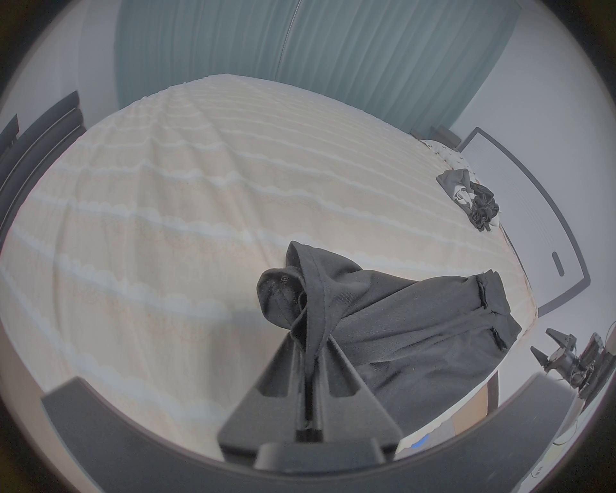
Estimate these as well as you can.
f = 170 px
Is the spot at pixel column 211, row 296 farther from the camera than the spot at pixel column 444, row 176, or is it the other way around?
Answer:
spot at pixel column 444, row 176
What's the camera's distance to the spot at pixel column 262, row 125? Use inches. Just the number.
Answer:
12.1
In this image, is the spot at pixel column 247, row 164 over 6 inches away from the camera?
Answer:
Yes
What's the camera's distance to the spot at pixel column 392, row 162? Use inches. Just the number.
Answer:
17.0
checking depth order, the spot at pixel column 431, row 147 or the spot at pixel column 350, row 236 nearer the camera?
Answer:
spot at pixel column 350, row 236
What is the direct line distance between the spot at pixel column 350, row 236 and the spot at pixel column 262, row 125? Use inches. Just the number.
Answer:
12.3
